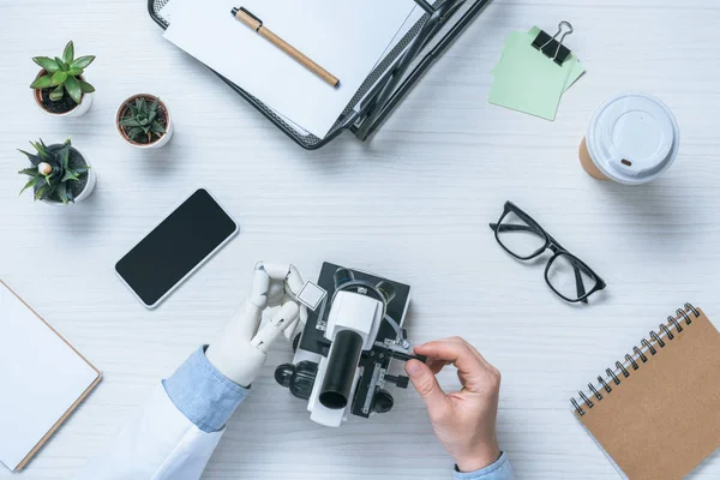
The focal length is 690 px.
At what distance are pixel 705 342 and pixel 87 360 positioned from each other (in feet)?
2.84

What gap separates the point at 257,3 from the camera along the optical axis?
37.0 inches

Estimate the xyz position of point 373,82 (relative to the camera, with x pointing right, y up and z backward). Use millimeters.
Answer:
(19, 220, -958)

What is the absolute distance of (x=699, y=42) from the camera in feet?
3.30

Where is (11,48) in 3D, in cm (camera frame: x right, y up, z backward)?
(-51, 28, -100)

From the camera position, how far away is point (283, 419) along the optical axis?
0.96m

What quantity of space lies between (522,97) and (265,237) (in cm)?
42

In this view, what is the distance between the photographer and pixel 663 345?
3.16ft

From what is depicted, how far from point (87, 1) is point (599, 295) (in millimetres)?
859

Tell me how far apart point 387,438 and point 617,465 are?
32 centimetres

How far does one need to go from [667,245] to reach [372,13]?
1.75 ft

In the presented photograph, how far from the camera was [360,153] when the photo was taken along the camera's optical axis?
998mm

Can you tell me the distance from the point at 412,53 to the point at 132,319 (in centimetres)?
53

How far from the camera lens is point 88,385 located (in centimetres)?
96

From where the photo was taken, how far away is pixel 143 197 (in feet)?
3.24

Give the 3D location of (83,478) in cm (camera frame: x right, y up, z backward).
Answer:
(-36, -31, -90)

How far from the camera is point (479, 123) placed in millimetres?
1000

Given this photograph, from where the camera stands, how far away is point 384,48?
94 centimetres
